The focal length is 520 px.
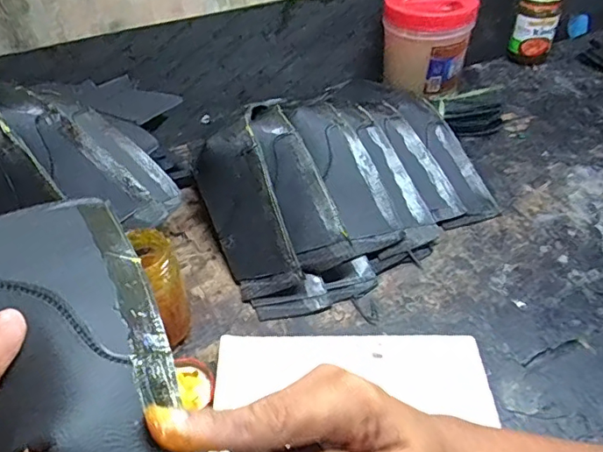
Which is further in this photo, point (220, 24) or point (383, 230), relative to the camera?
point (220, 24)

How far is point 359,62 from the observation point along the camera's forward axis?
82.7cm

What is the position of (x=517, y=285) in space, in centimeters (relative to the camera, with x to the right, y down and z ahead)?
(21.3, 5.9, 53.4)

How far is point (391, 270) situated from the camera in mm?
549

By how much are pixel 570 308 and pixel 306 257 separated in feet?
0.831

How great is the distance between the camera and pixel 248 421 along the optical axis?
7.66 inches

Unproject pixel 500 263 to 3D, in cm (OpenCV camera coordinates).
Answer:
(20.5, 3.9, 55.7)

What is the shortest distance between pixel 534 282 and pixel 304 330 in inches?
9.28

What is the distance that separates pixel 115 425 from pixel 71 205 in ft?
0.535

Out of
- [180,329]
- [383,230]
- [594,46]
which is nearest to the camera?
[180,329]

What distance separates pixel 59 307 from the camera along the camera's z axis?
0.208m

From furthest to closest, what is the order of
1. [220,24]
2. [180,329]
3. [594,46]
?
[594,46]
[220,24]
[180,329]

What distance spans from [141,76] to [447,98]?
41.6 centimetres

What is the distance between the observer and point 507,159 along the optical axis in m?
0.684

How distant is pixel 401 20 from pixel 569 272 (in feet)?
1.266

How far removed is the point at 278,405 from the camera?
206 mm

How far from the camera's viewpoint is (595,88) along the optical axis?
2.615 ft

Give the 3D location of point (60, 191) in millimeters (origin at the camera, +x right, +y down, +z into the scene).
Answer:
(-228, -33, 483)

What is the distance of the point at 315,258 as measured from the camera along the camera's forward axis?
517mm

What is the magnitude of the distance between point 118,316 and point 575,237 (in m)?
0.517

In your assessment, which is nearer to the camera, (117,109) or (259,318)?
(259,318)

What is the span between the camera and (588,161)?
67.8 centimetres

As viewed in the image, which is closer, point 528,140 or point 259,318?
point 259,318
